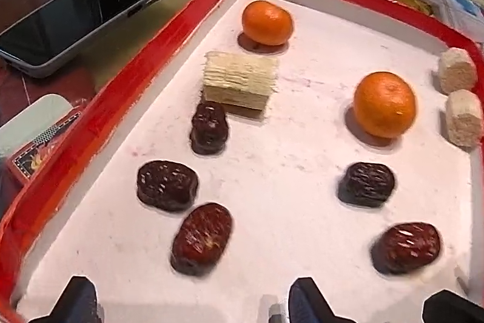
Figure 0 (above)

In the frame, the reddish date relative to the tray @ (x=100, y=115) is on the right.
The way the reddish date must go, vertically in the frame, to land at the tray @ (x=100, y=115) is up.
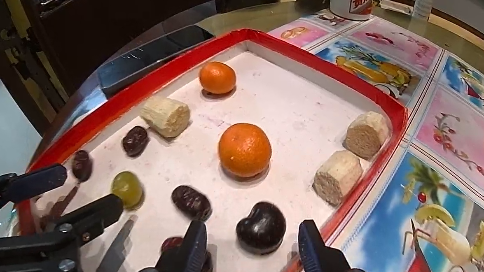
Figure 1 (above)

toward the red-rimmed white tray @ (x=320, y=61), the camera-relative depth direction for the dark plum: farther
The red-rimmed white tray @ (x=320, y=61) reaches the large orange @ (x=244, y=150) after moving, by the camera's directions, 69 mm left, 88 mm down and 62 mm back.
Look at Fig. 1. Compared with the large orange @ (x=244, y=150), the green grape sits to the left in the photo.
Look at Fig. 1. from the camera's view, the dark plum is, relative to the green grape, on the right.
